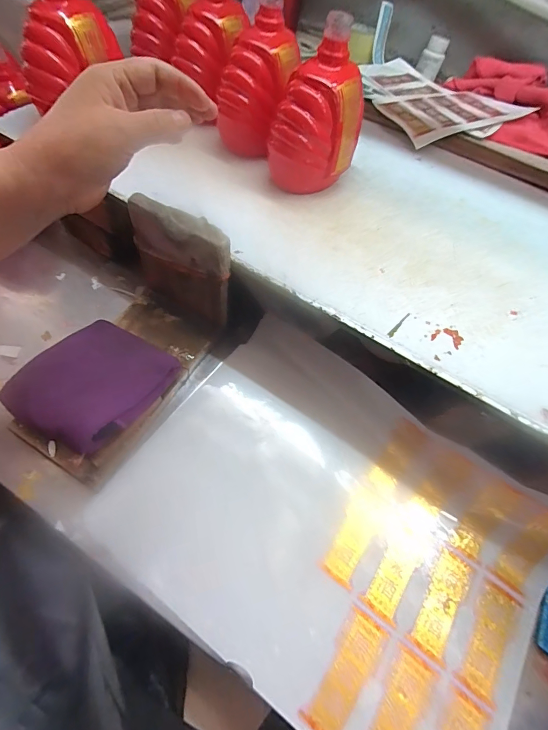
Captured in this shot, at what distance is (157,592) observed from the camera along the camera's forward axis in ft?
1.156

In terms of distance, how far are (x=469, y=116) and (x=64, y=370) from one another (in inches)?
27.09

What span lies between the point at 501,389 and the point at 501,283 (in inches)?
5.40

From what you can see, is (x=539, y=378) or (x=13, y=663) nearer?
(x=13, y=663)

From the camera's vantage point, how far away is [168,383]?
417mm

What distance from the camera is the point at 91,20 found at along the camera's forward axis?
15.76 inches

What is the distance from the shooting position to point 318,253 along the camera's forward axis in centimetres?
42.0

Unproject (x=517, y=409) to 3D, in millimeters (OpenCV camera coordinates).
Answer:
(210, 37, 352)

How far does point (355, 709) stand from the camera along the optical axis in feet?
1.101

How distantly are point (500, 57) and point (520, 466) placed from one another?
0.683 m

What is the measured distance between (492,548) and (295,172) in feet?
1.501

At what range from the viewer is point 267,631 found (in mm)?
355

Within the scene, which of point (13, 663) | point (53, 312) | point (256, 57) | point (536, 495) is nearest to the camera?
point (13, 663)

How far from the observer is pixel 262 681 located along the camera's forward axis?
0.338m

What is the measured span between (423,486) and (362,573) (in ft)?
0.372

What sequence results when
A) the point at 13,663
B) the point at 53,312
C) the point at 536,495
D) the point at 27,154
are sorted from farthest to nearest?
the point at 53,312 > the point at 536,495 > the point at 27,154 > the point at 13,663

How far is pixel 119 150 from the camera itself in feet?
0.878

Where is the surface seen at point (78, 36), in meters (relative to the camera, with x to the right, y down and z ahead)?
(-0.219, -0.367, 0.407)

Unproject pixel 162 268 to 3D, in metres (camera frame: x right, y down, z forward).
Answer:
(-0.132, -0.115, 0.447)

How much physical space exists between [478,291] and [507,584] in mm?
292

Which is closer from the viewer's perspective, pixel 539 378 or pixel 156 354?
pixel 539 378

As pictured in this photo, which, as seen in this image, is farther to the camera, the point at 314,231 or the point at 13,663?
the point at 314,231

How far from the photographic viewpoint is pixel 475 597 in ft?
1.294
